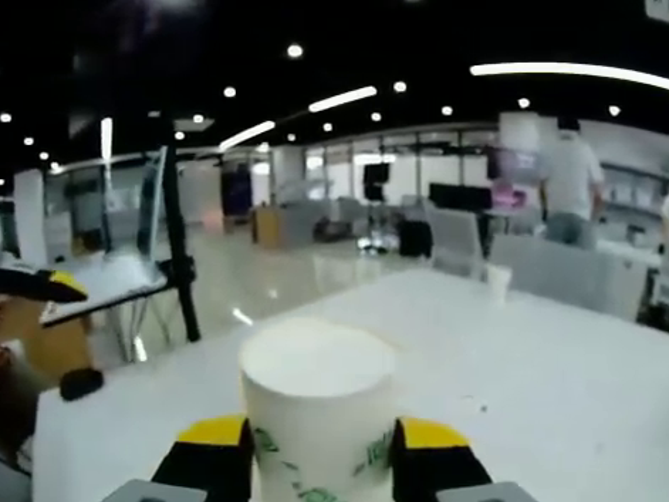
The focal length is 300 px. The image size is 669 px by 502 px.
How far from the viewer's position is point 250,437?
0.278ft

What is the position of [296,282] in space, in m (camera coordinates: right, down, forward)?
(-0.469, 0.381, 3.670)

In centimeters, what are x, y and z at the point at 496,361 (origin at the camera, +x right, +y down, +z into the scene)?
(30.1, 19.4, 47.0)

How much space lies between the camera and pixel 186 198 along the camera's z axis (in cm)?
508.6

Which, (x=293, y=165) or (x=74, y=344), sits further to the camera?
(x=293, y=165)

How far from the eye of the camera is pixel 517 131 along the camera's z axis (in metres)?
3.919

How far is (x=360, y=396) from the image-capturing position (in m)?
0.075

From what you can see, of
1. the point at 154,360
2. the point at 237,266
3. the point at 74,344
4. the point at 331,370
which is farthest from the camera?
the point at 237,266

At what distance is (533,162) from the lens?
235.6 centimetres

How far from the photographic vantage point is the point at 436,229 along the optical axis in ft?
7.248

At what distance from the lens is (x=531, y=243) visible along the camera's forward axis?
0.837 meters

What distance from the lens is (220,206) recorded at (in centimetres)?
541.1

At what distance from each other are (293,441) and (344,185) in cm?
569.4

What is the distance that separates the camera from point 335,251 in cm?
496.3

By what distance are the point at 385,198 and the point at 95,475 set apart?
15.552ft

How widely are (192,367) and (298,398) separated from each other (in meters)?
0.503

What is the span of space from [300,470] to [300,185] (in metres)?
5.529

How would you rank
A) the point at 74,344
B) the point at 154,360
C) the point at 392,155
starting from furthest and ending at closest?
the point at 392,155, the point at 74,344, the point at 154,360

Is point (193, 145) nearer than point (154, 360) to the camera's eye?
No

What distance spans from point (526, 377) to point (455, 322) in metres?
0.247

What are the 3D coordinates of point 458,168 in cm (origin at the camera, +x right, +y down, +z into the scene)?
(213.5, -146.7, 480.5)

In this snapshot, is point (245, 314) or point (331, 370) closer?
point (331, 370)

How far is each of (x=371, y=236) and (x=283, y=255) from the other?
57.48 inches
